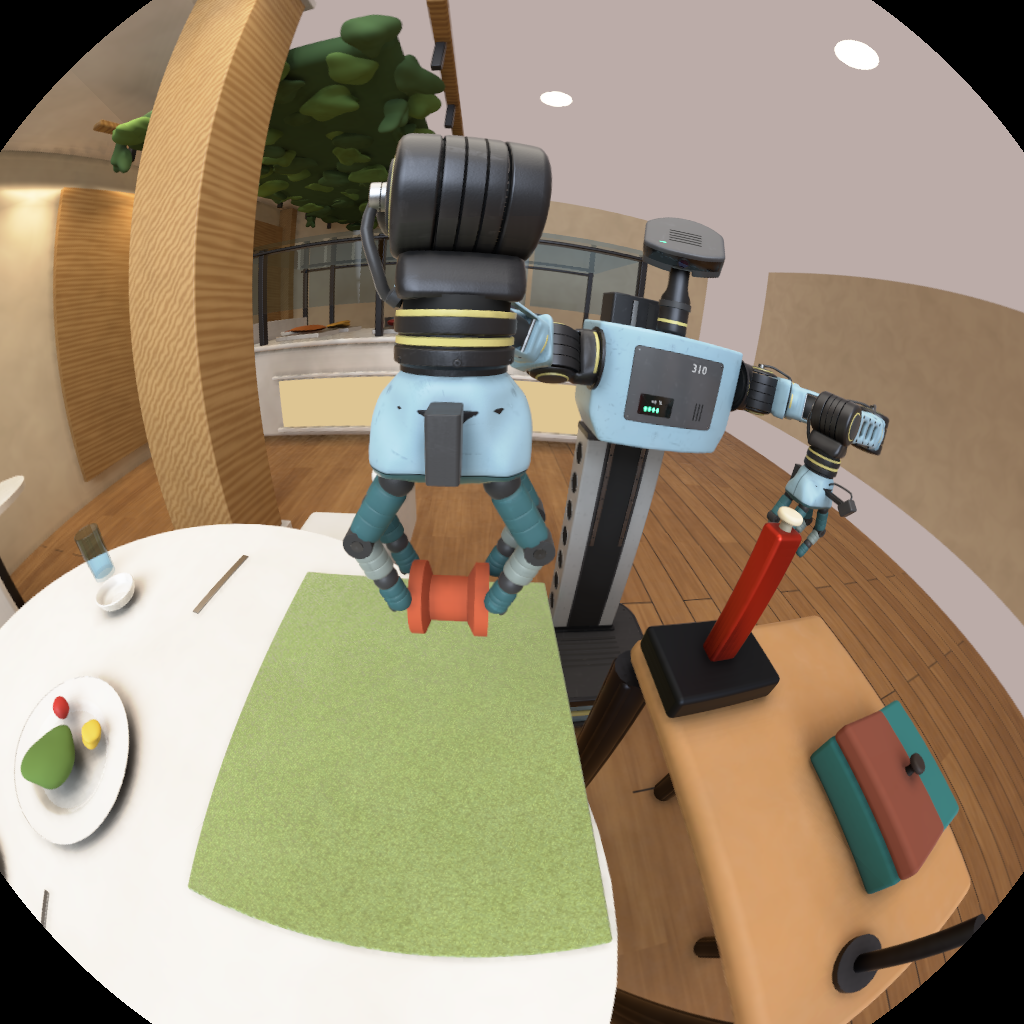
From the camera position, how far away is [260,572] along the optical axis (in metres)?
0.58

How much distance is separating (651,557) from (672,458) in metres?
1.90

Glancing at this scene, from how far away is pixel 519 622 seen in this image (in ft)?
1.79

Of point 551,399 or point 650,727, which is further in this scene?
point 551,399

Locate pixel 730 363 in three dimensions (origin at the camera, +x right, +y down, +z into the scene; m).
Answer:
(0.431, -0.293, 0.619)

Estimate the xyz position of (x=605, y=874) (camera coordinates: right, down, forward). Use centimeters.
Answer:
(9.2, 35.8, 24.1)

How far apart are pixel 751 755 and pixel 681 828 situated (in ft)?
2.82

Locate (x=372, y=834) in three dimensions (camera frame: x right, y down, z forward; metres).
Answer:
(-0.137, 0.318, 0.257)

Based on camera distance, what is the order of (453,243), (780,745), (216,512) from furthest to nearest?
(216,512)
(780,745)
(453,243)

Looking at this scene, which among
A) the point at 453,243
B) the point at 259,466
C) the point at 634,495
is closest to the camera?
the point at 453,243

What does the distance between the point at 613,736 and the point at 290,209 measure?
746.3 centimetres

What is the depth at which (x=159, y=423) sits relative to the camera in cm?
109.9

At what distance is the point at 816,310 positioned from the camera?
4.57m

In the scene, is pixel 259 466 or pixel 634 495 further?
pixel 259 466

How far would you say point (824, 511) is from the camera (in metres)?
0.45

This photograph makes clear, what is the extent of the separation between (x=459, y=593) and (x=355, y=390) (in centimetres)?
325.2

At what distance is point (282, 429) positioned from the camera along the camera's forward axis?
304.8 cm

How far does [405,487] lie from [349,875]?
0.37 m

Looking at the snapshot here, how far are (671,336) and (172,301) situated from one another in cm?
169.5

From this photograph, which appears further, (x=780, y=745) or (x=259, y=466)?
(x=259, y=466)

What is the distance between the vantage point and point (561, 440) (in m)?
3.39

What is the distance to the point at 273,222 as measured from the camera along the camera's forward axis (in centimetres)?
396.6

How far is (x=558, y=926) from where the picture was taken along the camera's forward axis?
189 millimetres
